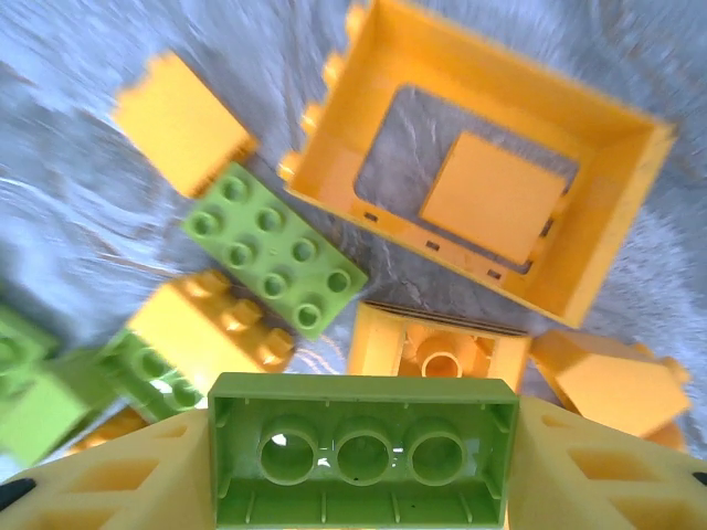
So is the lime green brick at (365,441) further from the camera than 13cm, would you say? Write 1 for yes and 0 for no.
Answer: 0
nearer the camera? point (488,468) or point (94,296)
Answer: point (488,468)
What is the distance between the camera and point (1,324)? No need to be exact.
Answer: about 16cm
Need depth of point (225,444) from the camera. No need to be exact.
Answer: about 9cm
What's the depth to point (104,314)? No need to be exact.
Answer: about 17cm
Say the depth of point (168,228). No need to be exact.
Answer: about 16cm
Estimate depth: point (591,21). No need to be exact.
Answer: about 15cm
